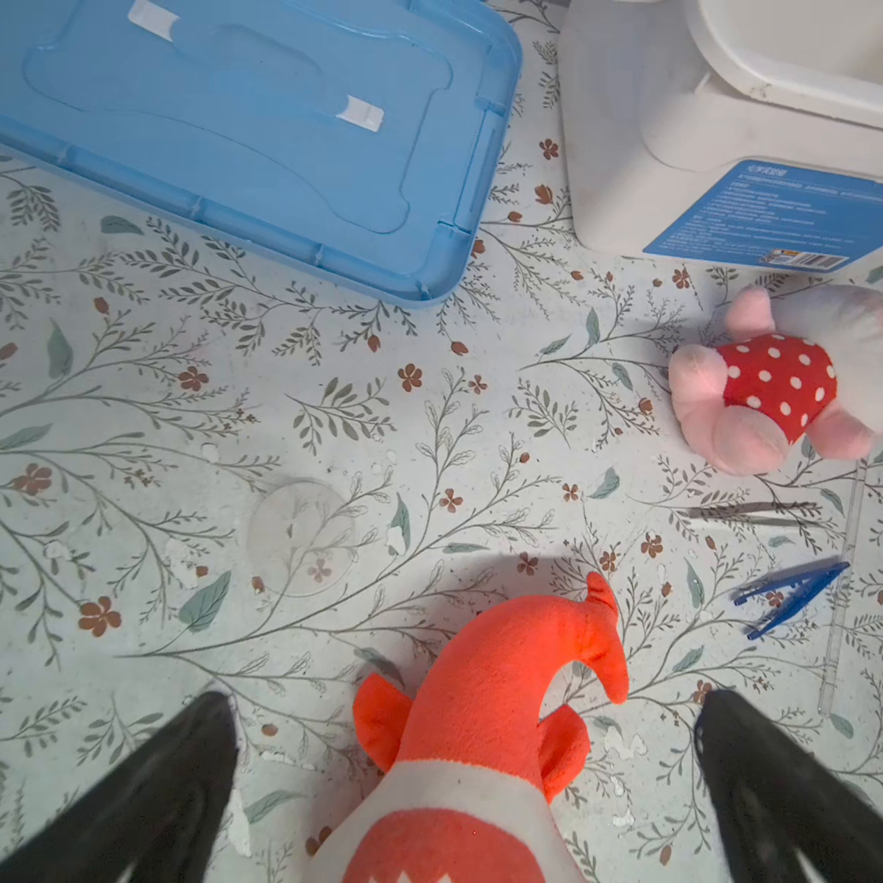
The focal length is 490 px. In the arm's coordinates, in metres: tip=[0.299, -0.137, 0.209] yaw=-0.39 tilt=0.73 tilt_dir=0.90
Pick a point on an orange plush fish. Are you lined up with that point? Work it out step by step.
Orange plush fish: at (453, 820)
Where the gripper would land if lowered straight down: (382, 613)
Offset right in the picture ≈ 0.026 m
Offset up in the picture ≈ -0.071 m
Picture right, in the arm's axes = (cos(yaw), sin(yaw)) = (cos(-0.39), sin(-0.39)) = (0.925, -0.380)
Picture up, in the arm's axes = (-sin(yaw), cos(yaw)) = (0.380, 0.925)
Move = offset right × picture right + offset up × picture up = 0.026 × (0.925, -0.380) + (-0.071) × (0.380, 0.925) = (-0.003, -0.076) m
Target = tip + move = (0.299, -0.137) + (-0.003, -0.076) = (0.296, -0.213) m
Distance to move = √((-0.003)² + (-0.076)²) = 0.076 m
Lined up (within 0.02 m)? 0.076 ≥ 0.02, so no
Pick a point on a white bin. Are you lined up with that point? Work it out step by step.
White bin: at (806, 136)
Where the gripper would land if lowered straight down: (382, 613)
Offset right in the picture ≈ 0.198 m
Offset up in the picture ≈ 0.228 m
Picture right, in the arm's axes = (cos(yaw), sin(yaw)) = (cos(-0.39), sin(-0.39)) = (0.925, -0.380)
Picture up, in the arm's axes = (-sin(yaw), cos(yaw)) = (0.380, 0.925)
Move = offset right × picture right + offset up × picture up = 0.198 × (0.925, -0.380) + 0.228 × (0.380, 0.925) = (0.270, 0.136) m
Target = tip + move = (0.299, -0.137) + (0.270, 0.136) = (0.569, -0.001) m
Distance to move = √(0.270² + 0.136²) = 0.302 m
Lined up (within 0.02 m)? 0.302 ≥ 0.02, so no
